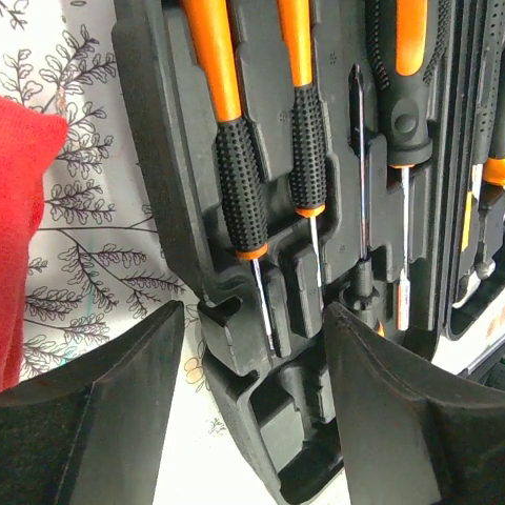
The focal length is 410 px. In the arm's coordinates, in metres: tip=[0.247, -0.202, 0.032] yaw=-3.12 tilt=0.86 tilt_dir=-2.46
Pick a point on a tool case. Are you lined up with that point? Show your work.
Tool case: at (275, 400)
Spot straight below the gripper: (251, 310)
Offset right in the picture ≈ 0.014 m
Offset up in the picture ≈ -0.051 m
Picture right, in the arm's axes = (cos(yaw), sin(yaw)) = (cos(-3.12), sin(-3.12)) = (-1.000, -0.022)
Picture up, in the arm's axes = (-sin(yaw), cos(yaw)) = (0.022, -1.000)
Move = offset right * picture right + offset up * picture up = 0.014 * (-1.000, -0.022) + (-0.051) * (0.022, -1.000) = (-0.015, 0.051) m
Goal = tip + move = (0.247, -0.202) + (-0.015, 0.051) = (0.232, -0.151) m
Length of the move = sqrt((-0.015)^2 + 0.051^2) = 0.053 m
Lined up (within 0.02 m)? 0.053 >= 0.02, so no
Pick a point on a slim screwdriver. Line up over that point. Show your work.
Slim screwdriver: at (244, 210)
Spot straight below the gripper: (251, 310)
Offset right in the picture ≈ -0.007 m
Offset up in the picture ≈ 0.039 m
Picture right, in the arm's axes = (cos(yaw), sin(yaw)) = (cos(-3.12), sin(-3.12)) = (-1.000, -0.022)
Picture up, in the arm's axes = (-sin(yaw), cos(yaw)) = (0.022, -1.000)
Move = offset right * picture right + offset up * picture up = -0.007 * (-1.000, -0.022) + 0.039 * (0.022, -1.000) = (0.008, -0.039) m
Goal = tip + move = (0.247, -0.202) + (0.008, -0.039) = (0.255, -0.241) m
Length of the move = sqrt(0.008^2 + (-0.039)^2) = 0.040 m
Lined up before moving (within 0.02 m)? 0.040 >= 0.02, so no
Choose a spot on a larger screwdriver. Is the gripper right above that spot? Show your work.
Larger screwdriver: at (405, 28)
Spot straight below the gripper: (251, 310)
Offset right in the picture ≈ 0.077 m
Offset up in the picture ≈ 0.096 m
Picture right, in the arm's axes = (cos(yaw), sin(yaw)) = (cos(-3.12), sin(-3.12)) = (-1.000, -0.022)
Picture up, in the arm's axes = (-sin(yaw), cos(yaw)) = (0.022, -1.000)
Move = offset right * picture right + offset up * picture up = 0.077 * (-1.000, -0.022) + 0.096 * (0.022, -1.000) = (-0.075, -0.098) m
Goal = tip + move = (0.247, -0.202) + (-0.075, -0.098) = (0.172, -0.300) m
Length of the move = sqrt((-0.075)^2 + (-0.098)^2) = 0.123 m
Lined up (within 0.02 m)? 0.123 >= 0.02, so no
